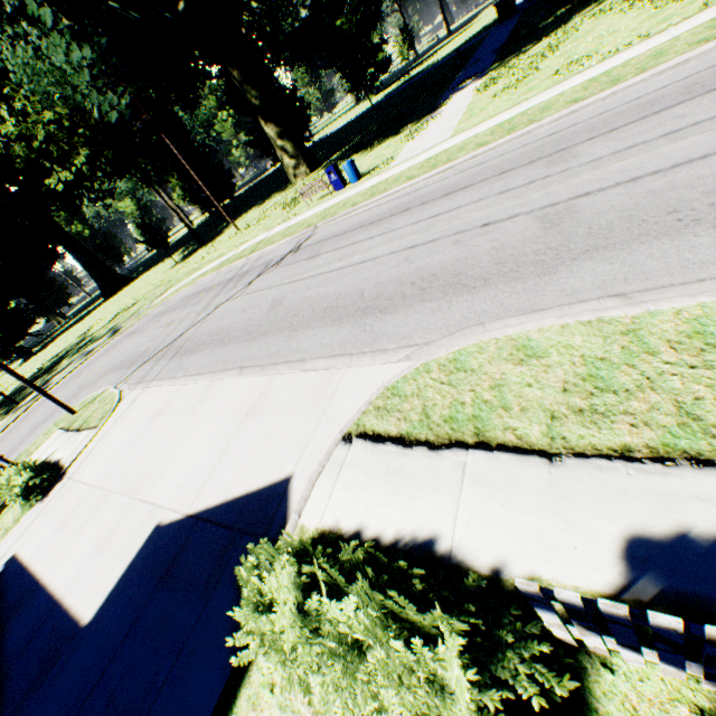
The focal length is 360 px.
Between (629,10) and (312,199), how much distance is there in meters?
16.0

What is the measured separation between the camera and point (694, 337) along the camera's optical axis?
369 centimetres

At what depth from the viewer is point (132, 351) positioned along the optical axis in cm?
1762

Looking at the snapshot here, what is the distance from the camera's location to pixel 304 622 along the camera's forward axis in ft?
10.5

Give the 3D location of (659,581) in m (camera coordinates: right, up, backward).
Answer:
(2.18, -1.61, -2.59)

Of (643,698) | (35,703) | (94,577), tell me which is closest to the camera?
(643,698)

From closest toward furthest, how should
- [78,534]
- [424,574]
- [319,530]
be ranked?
1. [424,574]
2. [319,530]
3. [78,534]

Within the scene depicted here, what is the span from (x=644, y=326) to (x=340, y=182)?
17.6 m

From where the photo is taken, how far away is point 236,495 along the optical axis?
584 centimetres

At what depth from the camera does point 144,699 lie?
13.6ft

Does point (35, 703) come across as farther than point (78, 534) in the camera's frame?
No

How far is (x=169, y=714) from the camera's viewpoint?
3.87 m

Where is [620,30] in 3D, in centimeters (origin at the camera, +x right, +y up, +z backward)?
(962, 1200, -1312)

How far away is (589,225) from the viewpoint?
6059 mm

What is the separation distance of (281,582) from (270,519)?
5.23 ft

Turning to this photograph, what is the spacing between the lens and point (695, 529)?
268 centimetres

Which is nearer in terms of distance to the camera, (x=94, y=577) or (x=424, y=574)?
(x=424, y=574)

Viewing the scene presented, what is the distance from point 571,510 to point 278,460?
4.17 metres

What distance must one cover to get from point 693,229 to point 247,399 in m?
8.02

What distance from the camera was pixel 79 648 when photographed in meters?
5.26

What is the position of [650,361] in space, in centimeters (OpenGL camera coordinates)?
(306, -4, -375)

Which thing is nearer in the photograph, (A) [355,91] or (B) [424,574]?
(B) [424,574]

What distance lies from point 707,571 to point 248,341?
989cm
